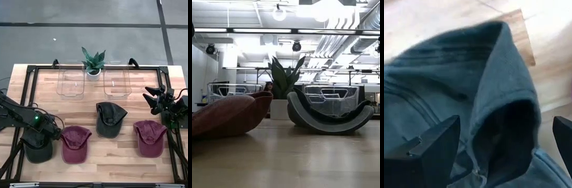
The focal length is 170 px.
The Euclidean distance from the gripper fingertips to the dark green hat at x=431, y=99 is 7 cm.
